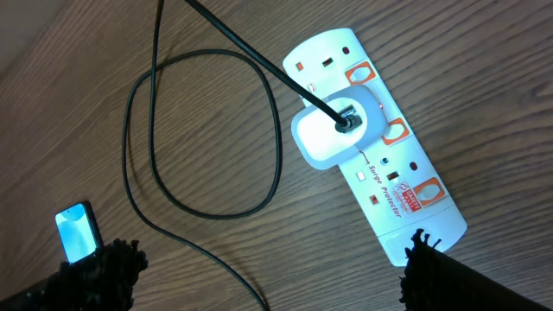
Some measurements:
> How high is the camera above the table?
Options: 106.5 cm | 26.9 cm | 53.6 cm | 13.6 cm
26.9 cm
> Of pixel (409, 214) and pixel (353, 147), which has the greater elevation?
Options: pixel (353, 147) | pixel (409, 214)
pixel (353, 147)
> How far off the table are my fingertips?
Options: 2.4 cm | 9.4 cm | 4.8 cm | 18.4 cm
18.4 cm
